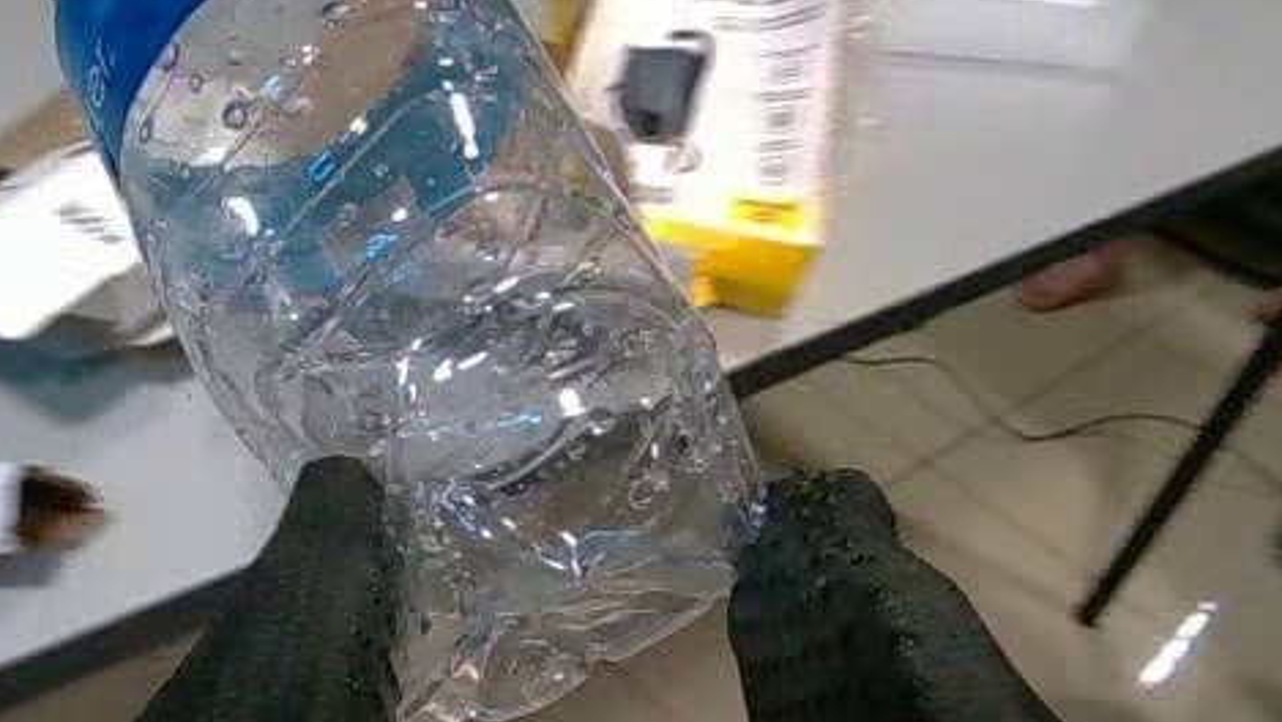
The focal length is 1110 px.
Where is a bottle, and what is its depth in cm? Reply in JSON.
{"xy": [408, 274], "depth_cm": 10.6}
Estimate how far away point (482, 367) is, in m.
0.102
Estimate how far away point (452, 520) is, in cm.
10.1
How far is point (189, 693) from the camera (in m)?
0.070
